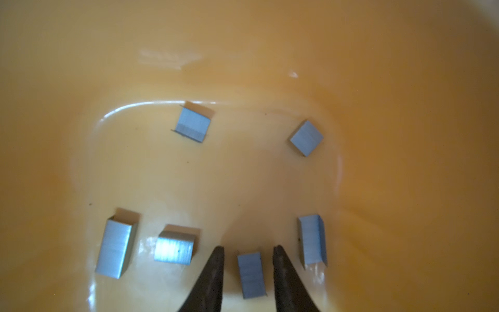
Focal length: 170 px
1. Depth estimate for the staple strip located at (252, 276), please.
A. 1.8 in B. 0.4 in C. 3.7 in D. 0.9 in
C.
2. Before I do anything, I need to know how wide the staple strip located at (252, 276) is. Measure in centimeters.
1.3 cm
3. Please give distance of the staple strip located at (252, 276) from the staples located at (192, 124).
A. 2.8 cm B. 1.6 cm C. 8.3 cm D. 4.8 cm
C.
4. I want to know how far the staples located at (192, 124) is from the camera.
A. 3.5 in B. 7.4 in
A.
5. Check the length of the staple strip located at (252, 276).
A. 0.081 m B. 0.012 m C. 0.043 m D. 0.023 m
D.
